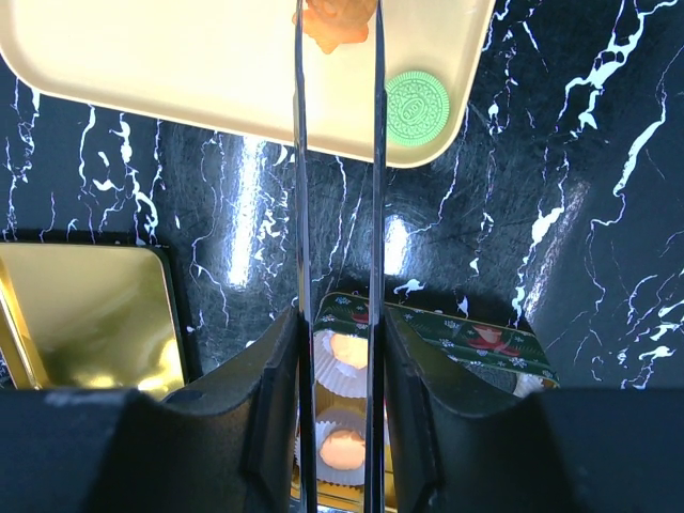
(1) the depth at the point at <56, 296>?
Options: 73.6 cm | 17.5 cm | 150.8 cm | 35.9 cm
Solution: 35.9 cm
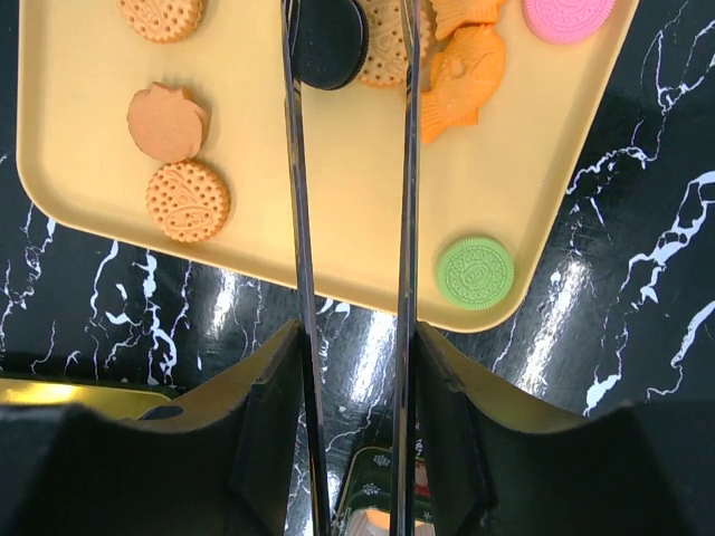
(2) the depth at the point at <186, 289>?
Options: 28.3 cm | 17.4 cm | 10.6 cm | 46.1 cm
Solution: 28.3 cm
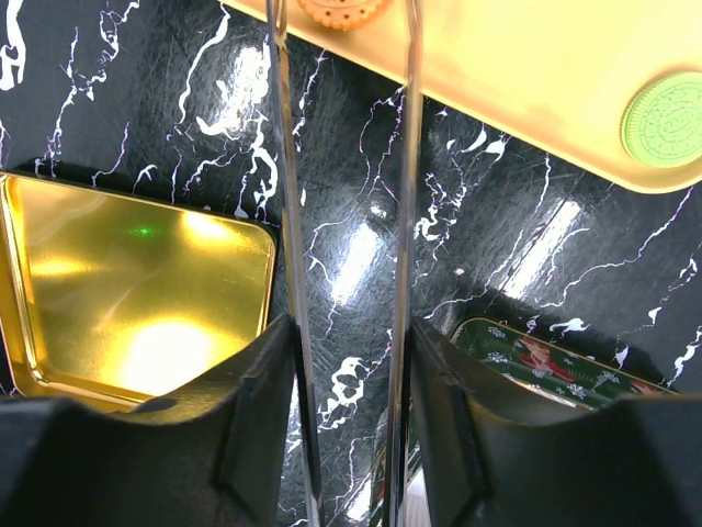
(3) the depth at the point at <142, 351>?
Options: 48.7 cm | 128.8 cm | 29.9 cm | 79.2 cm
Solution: 29.9 cm
